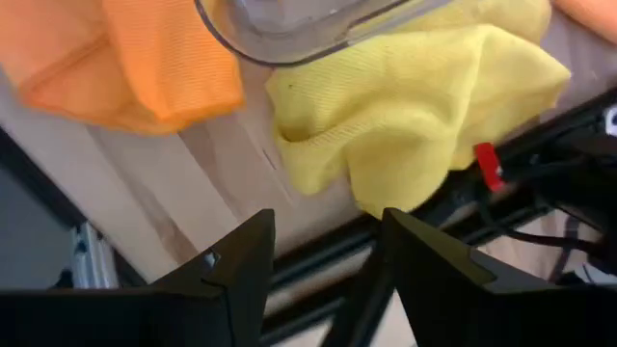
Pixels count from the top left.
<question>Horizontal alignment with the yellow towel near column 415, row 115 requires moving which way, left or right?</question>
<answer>Right</answer>
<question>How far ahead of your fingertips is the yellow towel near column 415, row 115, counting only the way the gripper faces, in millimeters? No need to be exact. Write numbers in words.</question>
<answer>Eighty-six millimetres</answer>
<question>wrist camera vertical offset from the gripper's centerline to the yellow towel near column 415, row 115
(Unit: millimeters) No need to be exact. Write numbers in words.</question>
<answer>Twenty-three millimetres up</answer>
